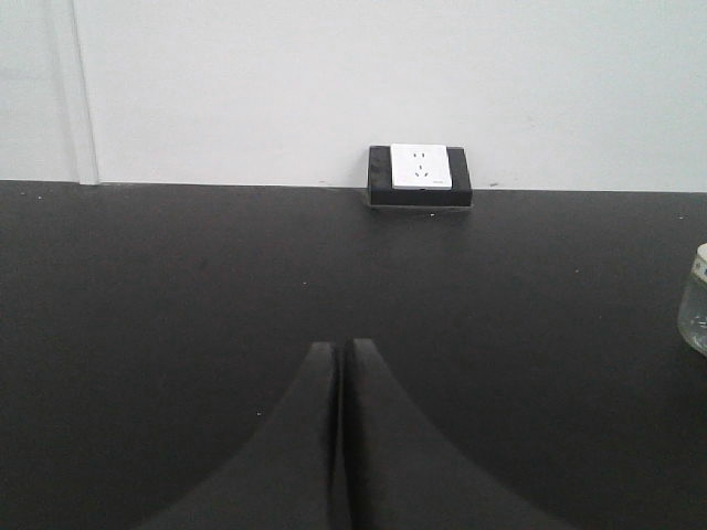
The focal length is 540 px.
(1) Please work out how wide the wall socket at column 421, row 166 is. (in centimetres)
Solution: 9 cm
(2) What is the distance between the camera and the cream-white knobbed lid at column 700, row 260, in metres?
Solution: 0.43 m
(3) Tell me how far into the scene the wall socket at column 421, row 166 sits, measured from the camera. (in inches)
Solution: 32 in
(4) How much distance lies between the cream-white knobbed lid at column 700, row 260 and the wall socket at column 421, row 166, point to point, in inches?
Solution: 17 in
